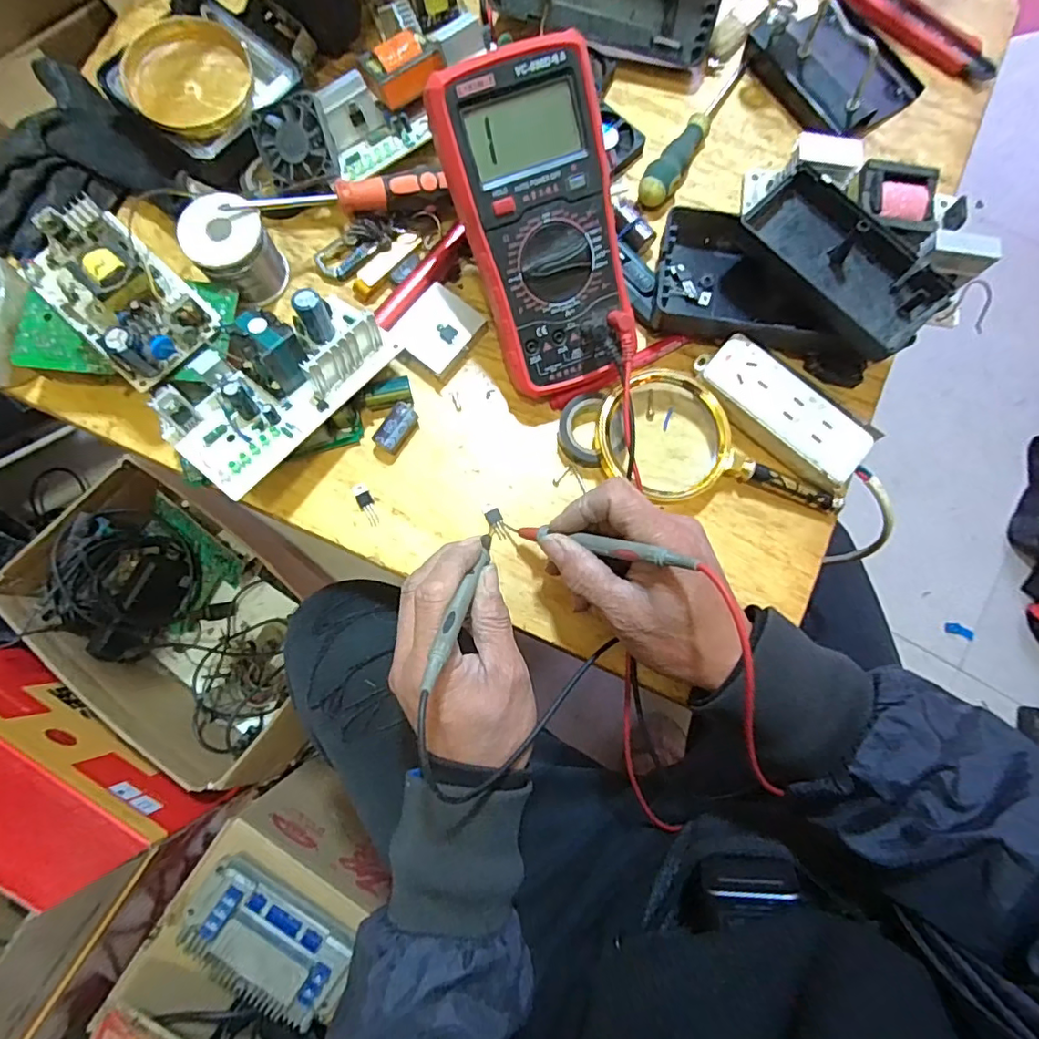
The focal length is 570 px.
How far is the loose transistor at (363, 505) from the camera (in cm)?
38.9
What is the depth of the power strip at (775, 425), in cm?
38.8
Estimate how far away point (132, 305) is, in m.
0.34
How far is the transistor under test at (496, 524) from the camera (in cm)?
38.6
